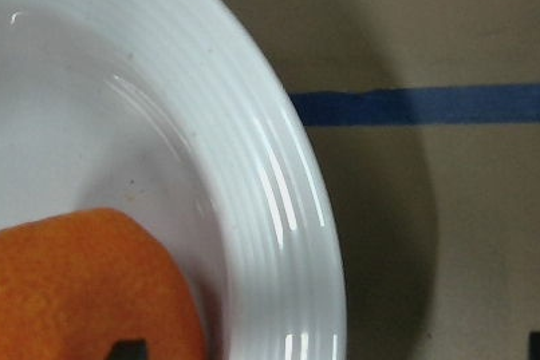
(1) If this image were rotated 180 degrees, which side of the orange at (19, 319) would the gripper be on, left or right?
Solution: left
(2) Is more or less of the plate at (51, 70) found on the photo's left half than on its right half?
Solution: more
